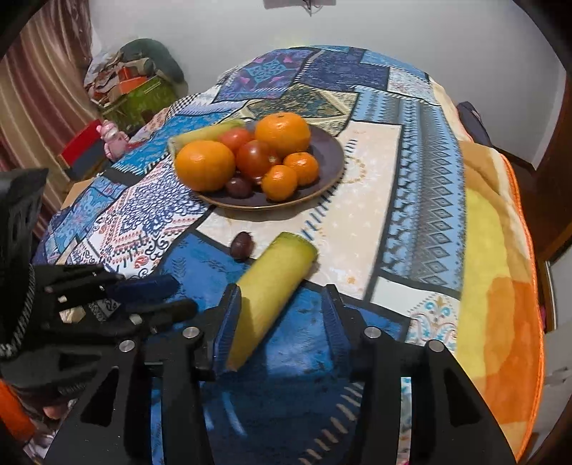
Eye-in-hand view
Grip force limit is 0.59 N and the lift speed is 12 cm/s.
Input: Depth to the blue patchwork cloth seen at (411, 186), please. Give it in inches. Number only.
Output: 8.0
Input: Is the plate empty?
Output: No, the plate is full of fruit.
Input: Which is farther out, the yellow-green log fruit seen at (268, 297) or the plate seen at (329, 150)?
Output: plate
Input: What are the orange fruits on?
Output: The orange fruits are on a brown plate.
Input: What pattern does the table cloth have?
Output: Patchwork
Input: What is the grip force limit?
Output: 0.59 N
